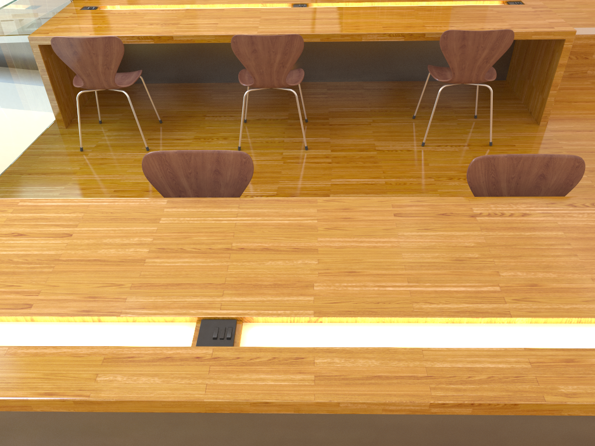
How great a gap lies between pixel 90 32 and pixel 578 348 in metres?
3.01

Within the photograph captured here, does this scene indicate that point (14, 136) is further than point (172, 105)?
No

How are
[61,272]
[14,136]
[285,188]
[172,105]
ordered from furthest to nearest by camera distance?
[172,105], [14,136], [285,188], [61,272]

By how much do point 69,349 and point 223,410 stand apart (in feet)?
1.34

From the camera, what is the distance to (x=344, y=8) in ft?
11.0

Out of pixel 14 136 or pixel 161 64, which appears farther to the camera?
pixel 161 64

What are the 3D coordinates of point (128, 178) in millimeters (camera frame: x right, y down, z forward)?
(-956, -252, 2917)

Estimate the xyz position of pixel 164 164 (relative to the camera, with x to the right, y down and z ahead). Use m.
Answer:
(-0.46, -0.21, 1.80)

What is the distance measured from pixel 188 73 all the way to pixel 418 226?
9.35 ft

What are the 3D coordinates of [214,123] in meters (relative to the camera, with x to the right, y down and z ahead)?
(-0.55, -0.66, 3.42)

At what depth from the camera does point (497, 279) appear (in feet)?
4.57

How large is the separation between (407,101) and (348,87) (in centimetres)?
47

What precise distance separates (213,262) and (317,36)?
197 centimetres

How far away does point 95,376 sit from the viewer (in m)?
1.17

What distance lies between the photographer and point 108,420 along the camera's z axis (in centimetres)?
120

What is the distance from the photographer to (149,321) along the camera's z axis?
1.32 metres

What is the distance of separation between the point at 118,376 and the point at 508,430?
2.97 feet

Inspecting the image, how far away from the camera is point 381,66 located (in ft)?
12.6

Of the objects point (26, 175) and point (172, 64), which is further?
point (172, 64)

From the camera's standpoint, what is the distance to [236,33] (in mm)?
3008

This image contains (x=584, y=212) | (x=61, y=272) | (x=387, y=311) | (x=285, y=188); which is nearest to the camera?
(x=387, y=311)

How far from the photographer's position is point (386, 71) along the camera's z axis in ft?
12.7

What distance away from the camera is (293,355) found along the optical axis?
121 cm
